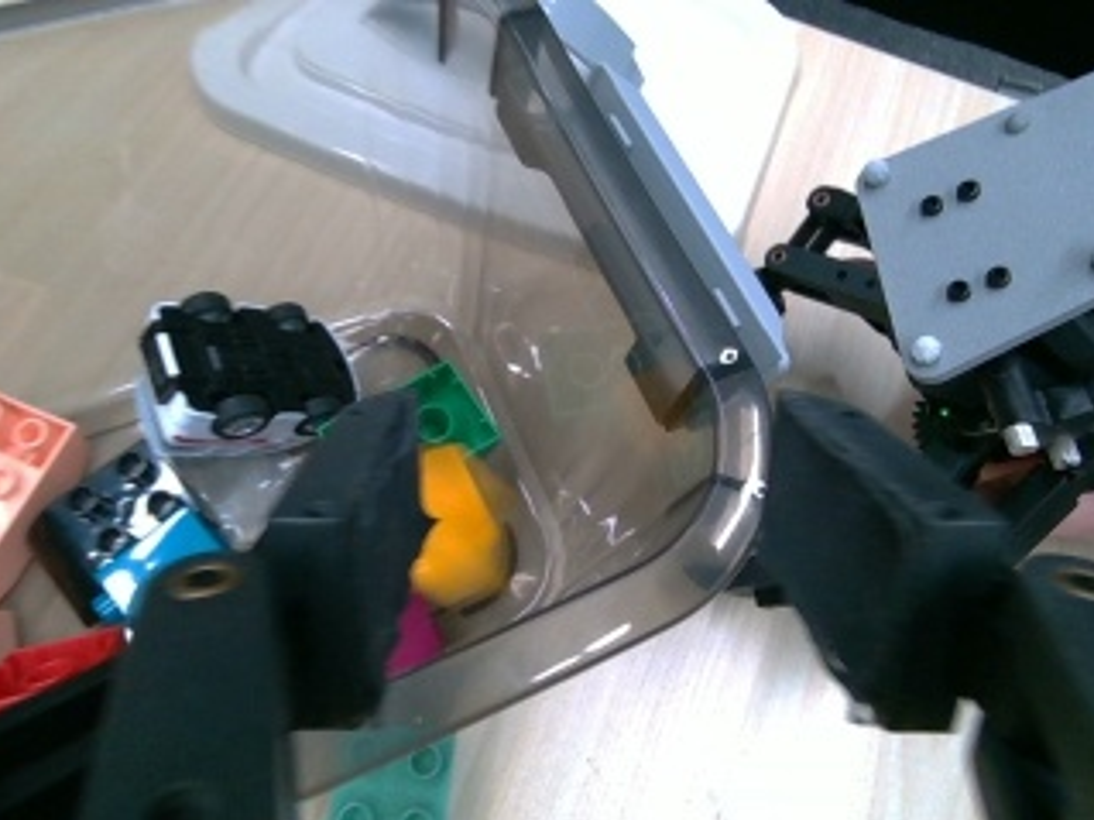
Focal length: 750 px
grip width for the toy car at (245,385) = 61 millimeters
